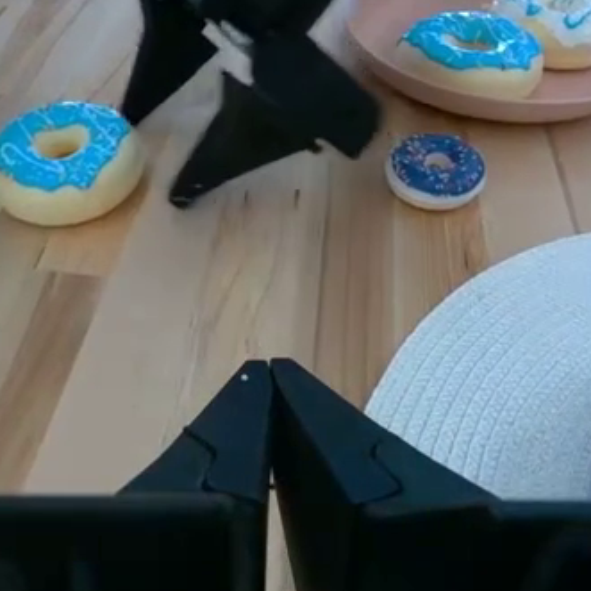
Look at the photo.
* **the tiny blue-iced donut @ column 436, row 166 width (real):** 4.8 centimetres
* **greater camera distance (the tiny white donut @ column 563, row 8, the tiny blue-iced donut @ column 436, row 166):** the tiny white donut
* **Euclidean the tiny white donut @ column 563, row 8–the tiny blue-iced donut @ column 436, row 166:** 16.2 centimetres
